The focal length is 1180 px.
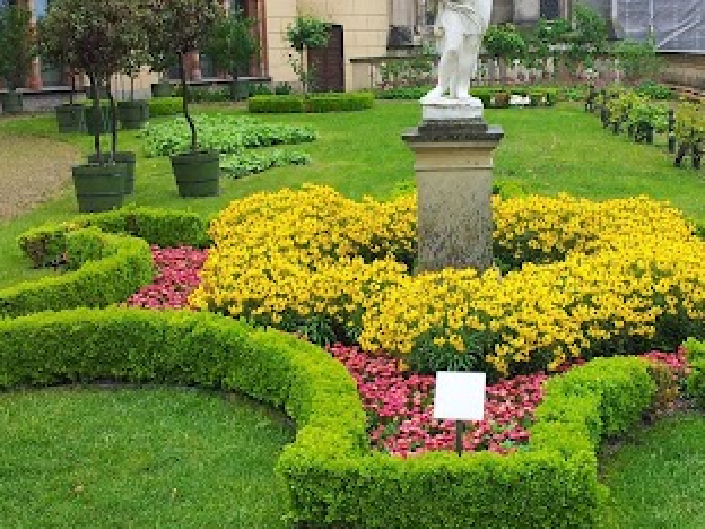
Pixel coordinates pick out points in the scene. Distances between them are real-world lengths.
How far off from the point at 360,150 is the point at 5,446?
12.5 meters

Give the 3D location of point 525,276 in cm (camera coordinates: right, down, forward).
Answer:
(124, 9, 837)

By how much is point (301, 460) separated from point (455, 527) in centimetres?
80

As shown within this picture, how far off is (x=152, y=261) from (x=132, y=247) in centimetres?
36

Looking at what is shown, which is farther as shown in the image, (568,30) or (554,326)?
(568,30)

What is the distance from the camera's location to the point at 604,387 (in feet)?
21.7

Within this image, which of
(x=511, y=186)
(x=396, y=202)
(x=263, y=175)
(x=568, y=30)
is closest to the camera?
(x=396, y=202)

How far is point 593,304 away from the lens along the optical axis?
7833 millimetres

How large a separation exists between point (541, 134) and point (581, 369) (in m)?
14.2

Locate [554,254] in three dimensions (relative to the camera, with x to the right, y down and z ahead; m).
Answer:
(1.72, -0.09, 9.87)

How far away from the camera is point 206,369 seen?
816cm

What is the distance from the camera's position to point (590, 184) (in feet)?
49.0

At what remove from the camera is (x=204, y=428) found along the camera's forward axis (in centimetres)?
738

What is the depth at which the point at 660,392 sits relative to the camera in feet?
23.3

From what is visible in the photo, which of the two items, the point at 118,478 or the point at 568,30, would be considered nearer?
the point at 118,478

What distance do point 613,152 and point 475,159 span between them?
9634mm

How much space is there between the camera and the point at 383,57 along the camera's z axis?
31.6m

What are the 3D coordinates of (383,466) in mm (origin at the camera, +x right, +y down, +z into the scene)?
(149, 956, 5596)

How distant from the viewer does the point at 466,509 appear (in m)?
5.49

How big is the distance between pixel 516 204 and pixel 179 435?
13.9 feet

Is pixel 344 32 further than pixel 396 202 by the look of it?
Yes

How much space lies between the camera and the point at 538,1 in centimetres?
3499

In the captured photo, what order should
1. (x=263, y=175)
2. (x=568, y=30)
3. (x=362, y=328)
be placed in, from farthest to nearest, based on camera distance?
(x=568, y=30)
(x=263, y=175)
(x=362, y=328)
